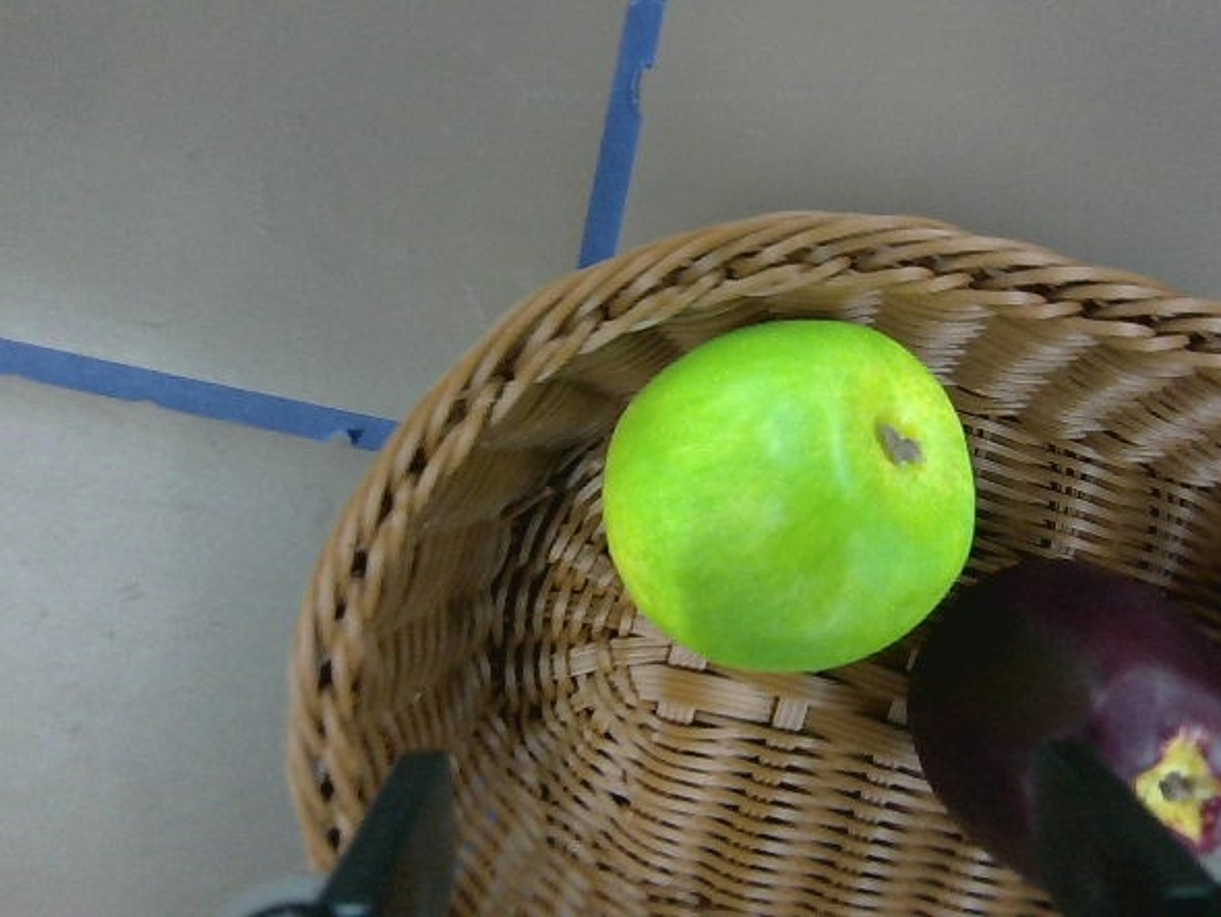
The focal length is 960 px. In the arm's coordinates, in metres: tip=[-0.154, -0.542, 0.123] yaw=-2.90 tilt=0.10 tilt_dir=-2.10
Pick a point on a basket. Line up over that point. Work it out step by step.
Basket: at (636, 777)
Where the gripper would land: (703, 667)
Offset right in the picture: about -0.014 m
Offset up in the picture: about -0.049 m
Picture right, in the arm's axes = (cos(yaw), sin(yaw)) = (cos(-2.90), sin(-2.90)) = (-0.971, -0.239)
Picture up, in the arm's axes = (-sin(yaw), cos(yaw)) = (0.239, -0.971)
Move = offset right * picture right + offset up * picture up = -0.014 * (-0.971, -0.239) + (-0.049) * (0.239, -0.971) = (0.002, 0.051) m
Goal = tip + move = (-0.154, -0.542) + (0.002, 0.051) = (-0.152, -0.491) m
Length of the move = sqrt(0.002^2 + 0.051^2) = 0.051 m
Lined up before moving (within 0.02 m)? 0.051 >= 0.02, so no
